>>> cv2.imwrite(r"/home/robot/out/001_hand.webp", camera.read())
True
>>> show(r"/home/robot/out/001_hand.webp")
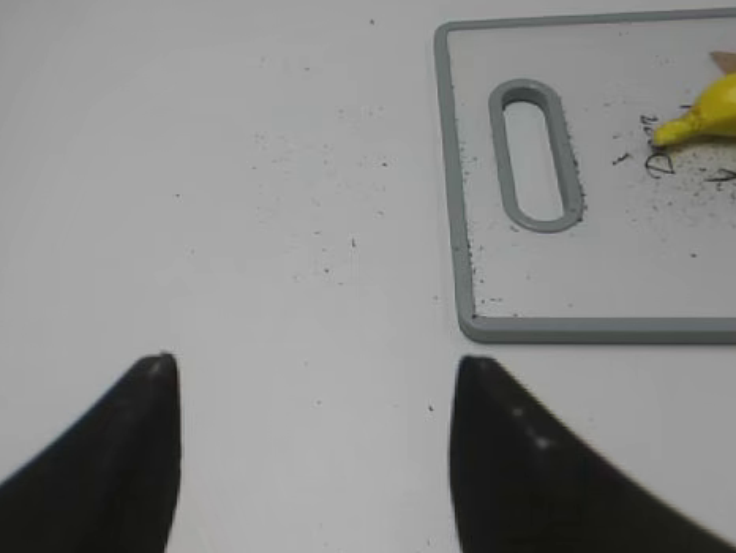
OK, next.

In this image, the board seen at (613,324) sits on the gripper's right.
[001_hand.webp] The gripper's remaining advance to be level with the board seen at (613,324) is 0.218 m.
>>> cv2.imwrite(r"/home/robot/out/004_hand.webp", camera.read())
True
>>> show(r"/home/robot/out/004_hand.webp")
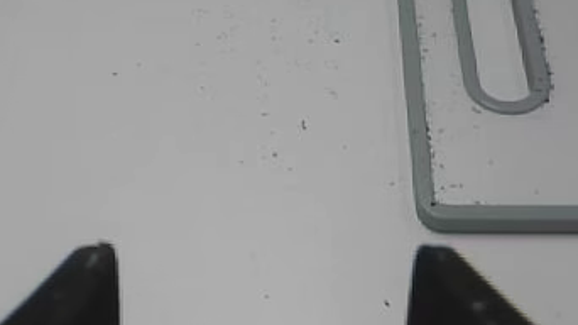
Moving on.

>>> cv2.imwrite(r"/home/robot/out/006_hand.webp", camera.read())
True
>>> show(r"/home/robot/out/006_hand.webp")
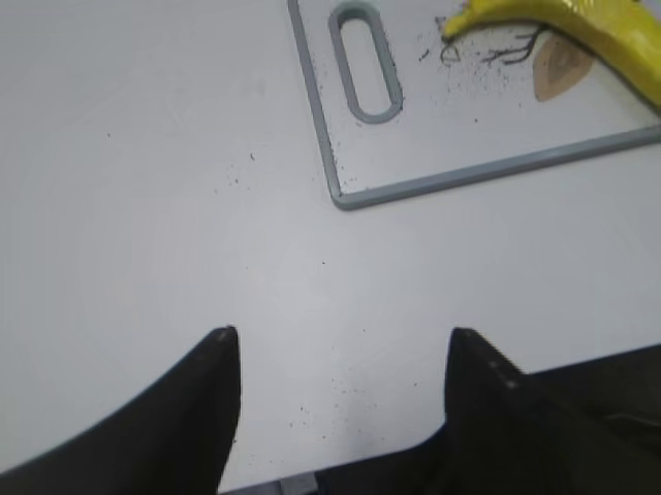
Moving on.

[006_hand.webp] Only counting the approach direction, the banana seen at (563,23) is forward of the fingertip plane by 0.298 m.
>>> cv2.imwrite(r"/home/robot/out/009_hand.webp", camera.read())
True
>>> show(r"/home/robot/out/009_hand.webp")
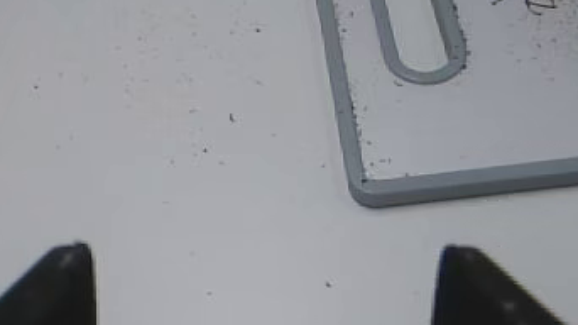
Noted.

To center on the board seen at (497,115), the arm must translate right.
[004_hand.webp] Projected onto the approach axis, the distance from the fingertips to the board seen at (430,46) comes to 0.306 m.
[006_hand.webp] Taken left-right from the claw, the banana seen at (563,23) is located 0.162 m to the right.
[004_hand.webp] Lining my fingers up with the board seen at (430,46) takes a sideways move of 0.089 m to the right.
